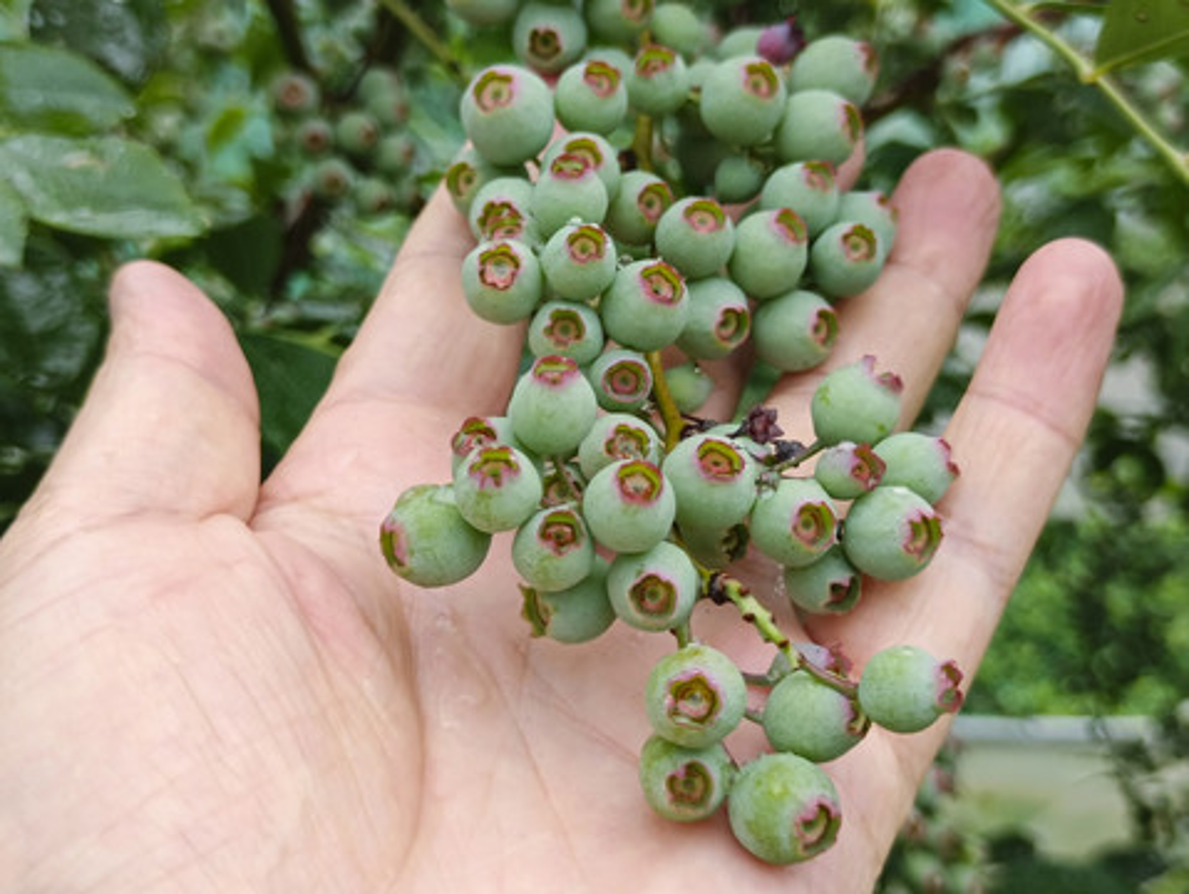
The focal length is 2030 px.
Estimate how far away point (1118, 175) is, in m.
0.363
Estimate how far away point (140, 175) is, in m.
0.269
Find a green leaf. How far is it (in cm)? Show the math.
Position in the image: (286, 386)
Endpoints: (284, 338), (284, 453)
Apparent span = 453 - 338 = 115 px
Physical span ≈ 1.8 cm
Distance from the camera = focal length * physical span / apparent span = 2030 * 1.8 / 115 = 31.8 cm
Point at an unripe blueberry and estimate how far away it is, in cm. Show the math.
Position in the image: (783, 808)
Endpoints: (735, 778), (835, 838)
Apparent span = sqrt((835 - 735)^2 + (838 - 778)^2) = 117 px
Physical span ≈ 1.4 cm
Distance from the camera = focal length * physical span / apparent span = 2030 * 1.4 / 117 = 24.3 cm
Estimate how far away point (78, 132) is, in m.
0.276
